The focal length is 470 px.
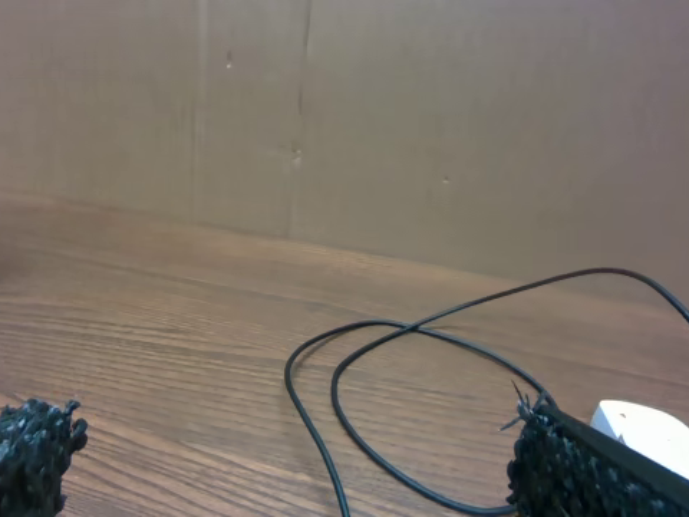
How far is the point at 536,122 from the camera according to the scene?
56.6cm

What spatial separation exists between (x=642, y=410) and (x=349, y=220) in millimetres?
382

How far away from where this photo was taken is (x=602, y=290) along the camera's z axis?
626 mm

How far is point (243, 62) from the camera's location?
584mm

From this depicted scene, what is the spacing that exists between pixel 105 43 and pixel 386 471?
0.624 m

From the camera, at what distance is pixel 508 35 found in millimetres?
536

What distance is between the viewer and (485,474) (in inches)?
13.08

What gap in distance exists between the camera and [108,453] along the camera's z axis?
0.296 meters

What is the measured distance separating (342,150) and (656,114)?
353mm

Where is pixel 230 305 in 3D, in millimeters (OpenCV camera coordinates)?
(-121, 49, 482)

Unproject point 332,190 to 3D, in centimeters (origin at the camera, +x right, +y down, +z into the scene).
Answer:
(-1.8, -9.2, 62.9)

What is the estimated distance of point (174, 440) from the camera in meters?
0.315

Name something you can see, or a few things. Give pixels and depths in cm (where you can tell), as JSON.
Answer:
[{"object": "cardboard wall", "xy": [317, 117], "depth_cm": 59.7}, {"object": "cable", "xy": [332, 388]}]

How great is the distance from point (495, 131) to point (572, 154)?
0.299 ft

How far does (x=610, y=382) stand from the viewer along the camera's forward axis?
17.80 inches

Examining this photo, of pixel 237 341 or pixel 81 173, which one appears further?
pixel 81 173

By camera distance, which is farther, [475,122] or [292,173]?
[292,173]

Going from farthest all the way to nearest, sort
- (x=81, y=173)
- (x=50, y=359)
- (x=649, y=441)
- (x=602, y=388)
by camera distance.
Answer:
(x=81, y=173) → (x=602, y=388) → (x=50, y=359) → (x=649, y=441)
